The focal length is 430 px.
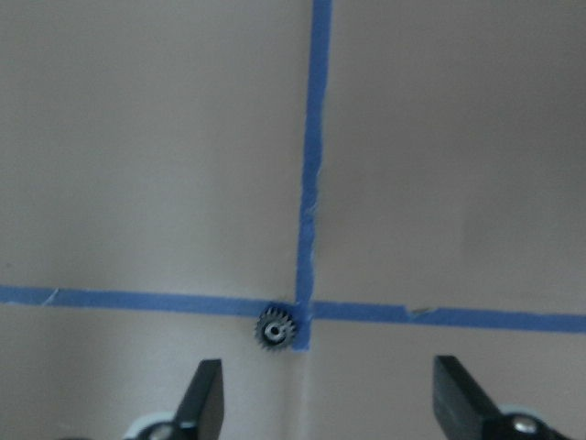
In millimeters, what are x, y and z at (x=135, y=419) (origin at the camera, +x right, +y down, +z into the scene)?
(-92, 115, 245)

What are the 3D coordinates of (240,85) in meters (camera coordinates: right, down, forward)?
(-0.030, -0.074, 0.234)

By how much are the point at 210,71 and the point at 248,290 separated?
12.2cm

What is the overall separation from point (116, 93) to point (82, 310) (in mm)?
124

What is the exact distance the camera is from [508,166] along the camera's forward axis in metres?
0.23

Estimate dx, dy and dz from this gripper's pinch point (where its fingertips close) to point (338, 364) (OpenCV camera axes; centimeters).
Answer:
(1.2, 2.3, 7.8)

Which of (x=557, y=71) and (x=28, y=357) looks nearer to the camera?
(x=557, y=71)

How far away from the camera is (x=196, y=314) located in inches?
9.46

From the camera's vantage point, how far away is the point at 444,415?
13.9 cm

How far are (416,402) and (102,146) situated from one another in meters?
0.23

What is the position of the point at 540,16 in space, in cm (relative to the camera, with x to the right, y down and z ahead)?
(13.1, -10.8, 22.5)

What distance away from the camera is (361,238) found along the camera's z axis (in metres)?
0.23

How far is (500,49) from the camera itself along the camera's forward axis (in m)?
0.23

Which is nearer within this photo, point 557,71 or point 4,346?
point 557,71

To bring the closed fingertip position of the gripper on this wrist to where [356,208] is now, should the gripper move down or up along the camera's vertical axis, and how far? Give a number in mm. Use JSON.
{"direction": "up", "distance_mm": 64}

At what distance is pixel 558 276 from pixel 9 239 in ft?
1.01

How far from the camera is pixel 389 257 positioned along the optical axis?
0.23m

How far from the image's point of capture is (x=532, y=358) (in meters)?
0.23

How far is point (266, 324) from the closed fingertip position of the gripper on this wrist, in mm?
81

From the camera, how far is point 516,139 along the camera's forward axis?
22.8cm

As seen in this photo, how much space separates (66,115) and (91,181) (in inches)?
1.57

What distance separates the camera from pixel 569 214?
0.750 ft

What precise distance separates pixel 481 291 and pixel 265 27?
0.19 metres

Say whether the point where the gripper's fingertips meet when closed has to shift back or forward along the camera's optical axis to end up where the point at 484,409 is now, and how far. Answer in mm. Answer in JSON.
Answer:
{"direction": "back", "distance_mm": 47}
